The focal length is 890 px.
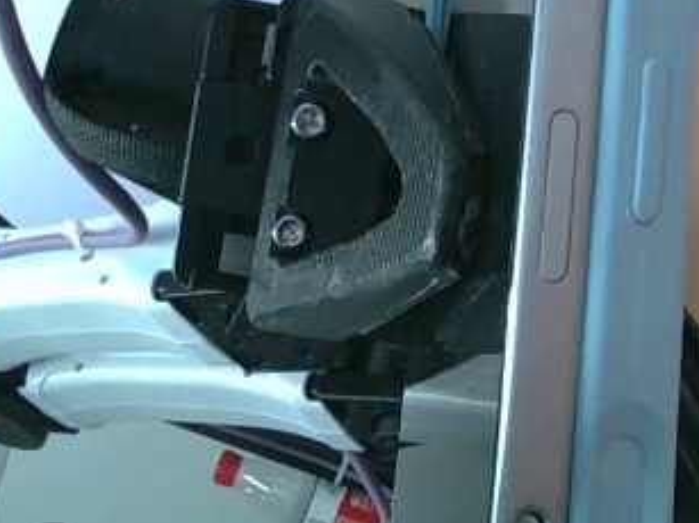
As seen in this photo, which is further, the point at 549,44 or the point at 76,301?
the point at 76,301

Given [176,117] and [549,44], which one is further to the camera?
[176,117]

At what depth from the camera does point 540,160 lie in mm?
91

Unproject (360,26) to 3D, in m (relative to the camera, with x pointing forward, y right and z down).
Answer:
(0.144, 0.002, -0.038)

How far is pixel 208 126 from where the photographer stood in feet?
0.56

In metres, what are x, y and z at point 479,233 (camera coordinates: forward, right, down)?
(0.122, 0.018, -0.004)

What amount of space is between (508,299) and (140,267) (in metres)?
0.28

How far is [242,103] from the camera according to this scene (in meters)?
0.17

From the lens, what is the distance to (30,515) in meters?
1.00

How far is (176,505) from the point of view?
38.55 inches

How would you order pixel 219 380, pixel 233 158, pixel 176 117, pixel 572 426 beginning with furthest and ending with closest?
1. pixel 219 380
2. pixel 176 117
3. pixel 233 158
4. pixel 572 426

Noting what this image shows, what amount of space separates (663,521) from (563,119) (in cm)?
4.1

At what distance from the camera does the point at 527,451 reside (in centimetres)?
8.8

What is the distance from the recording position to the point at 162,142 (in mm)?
262

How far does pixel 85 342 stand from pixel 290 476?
0.43m

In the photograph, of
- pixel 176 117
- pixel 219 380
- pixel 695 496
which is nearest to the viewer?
pixel 176 117

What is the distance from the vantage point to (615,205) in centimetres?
8.9

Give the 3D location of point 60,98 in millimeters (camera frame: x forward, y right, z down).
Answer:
(260, -84, -47)

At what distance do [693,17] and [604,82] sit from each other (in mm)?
11

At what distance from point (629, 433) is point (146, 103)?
19.9 cm

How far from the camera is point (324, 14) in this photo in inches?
5.85

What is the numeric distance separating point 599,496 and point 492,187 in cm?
5.0
